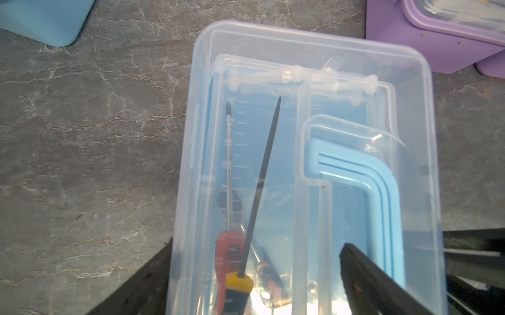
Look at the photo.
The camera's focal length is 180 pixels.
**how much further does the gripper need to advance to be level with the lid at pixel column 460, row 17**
Something like 14.8cm.

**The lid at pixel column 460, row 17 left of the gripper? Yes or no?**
no

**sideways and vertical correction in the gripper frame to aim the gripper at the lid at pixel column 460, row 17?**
It's 20.2cm to the right and 12.3cm up in the gripper's frame.

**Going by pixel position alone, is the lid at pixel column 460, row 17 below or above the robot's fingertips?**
The lid at pixel column 460, row 17 appears above the robot's fingertips in the image.

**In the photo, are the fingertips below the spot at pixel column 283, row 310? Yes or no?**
No.

